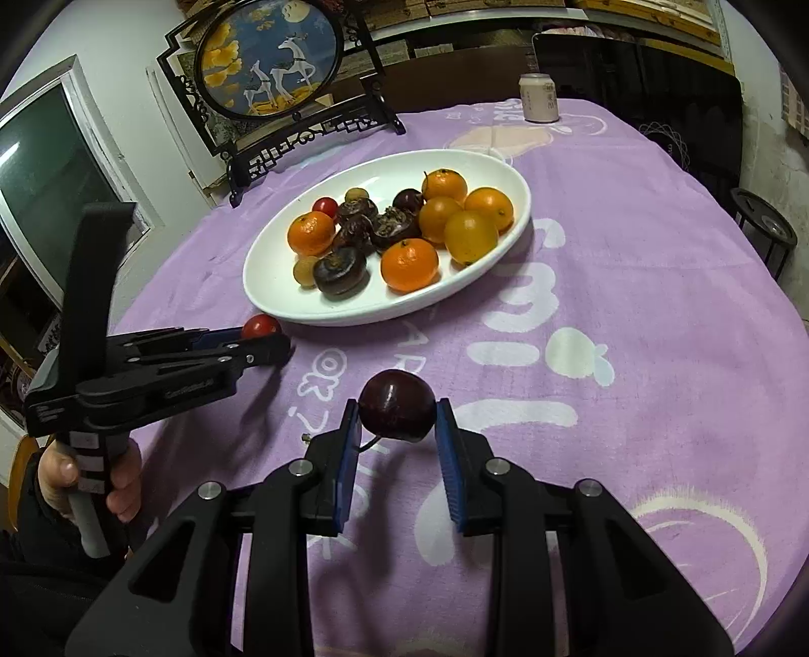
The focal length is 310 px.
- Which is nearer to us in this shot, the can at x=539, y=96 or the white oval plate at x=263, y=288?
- the white oval plate
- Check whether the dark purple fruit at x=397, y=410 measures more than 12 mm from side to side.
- yes
